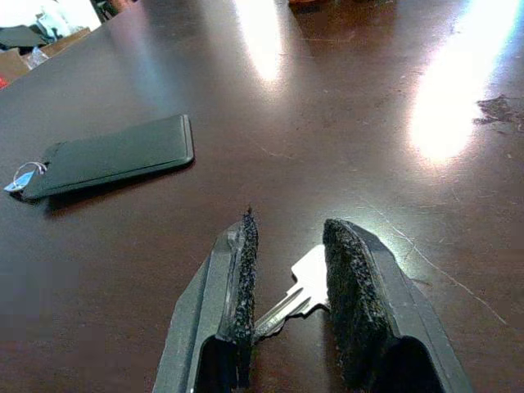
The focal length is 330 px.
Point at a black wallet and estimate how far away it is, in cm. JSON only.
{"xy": [110, 155], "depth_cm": 22.6}
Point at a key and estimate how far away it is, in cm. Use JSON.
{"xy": [300, 294], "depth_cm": 13.0}
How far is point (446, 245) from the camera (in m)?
0.134
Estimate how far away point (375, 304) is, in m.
0.072
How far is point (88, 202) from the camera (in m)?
0.206
